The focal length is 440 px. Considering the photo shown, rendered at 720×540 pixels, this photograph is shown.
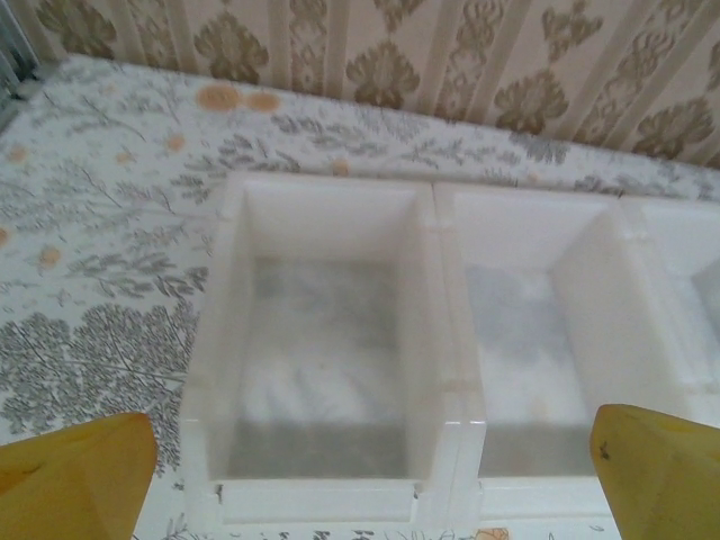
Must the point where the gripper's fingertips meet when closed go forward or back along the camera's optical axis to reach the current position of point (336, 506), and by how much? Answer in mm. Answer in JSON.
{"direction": "forward", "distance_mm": 113}

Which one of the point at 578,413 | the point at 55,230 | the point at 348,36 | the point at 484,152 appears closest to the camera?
the point at 578,413

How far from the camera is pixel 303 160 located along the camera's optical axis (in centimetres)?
37.2

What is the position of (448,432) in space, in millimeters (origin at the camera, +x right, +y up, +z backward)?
(37, -72, -194)

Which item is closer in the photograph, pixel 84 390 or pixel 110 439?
pixel 110 439

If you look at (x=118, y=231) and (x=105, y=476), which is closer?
(x=105, y=476)

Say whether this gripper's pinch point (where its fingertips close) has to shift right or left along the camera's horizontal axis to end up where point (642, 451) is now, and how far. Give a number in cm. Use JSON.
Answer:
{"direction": "right", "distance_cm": 4.8}

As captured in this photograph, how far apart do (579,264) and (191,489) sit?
26.7cm

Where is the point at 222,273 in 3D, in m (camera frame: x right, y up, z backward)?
(-0.071, -0.002, -0.219)

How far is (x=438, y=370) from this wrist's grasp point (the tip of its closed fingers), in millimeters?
117

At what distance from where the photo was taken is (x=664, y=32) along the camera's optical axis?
1.127 ft

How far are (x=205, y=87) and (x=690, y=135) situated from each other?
0.463 metres

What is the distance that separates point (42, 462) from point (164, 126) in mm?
361

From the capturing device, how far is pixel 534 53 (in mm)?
369

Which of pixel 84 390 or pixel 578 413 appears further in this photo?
pixel 578 413

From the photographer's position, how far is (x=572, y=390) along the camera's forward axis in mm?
285

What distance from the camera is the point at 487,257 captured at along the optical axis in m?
0.322

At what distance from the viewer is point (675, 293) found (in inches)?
9.70

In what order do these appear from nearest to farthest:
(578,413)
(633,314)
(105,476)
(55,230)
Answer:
(105,476) < (633,314) < (578,413) < (55,230)

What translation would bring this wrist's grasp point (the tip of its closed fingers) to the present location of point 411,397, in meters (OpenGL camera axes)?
(0.027, -0.042, -0.170)

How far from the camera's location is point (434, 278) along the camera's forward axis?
0.761ft

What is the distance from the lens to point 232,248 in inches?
8.97

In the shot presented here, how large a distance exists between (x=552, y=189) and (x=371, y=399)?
25.1 centimetres

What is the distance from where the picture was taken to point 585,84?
38.8cm

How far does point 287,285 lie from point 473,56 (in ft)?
0.841

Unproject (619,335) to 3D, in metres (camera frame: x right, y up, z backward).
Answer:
(0.153, -0.039, -0.260)

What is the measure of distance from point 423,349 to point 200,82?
33.6 cm
